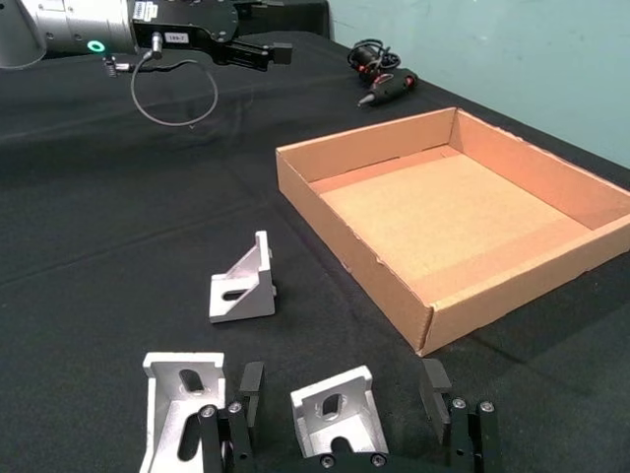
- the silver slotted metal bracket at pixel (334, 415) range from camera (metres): 0.177
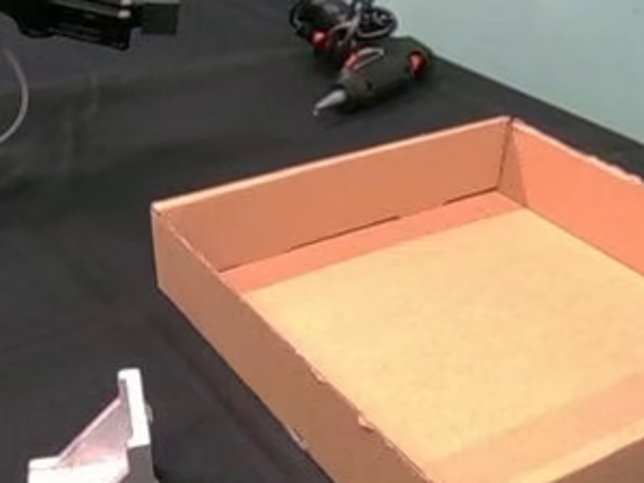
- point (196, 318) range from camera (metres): 0.344
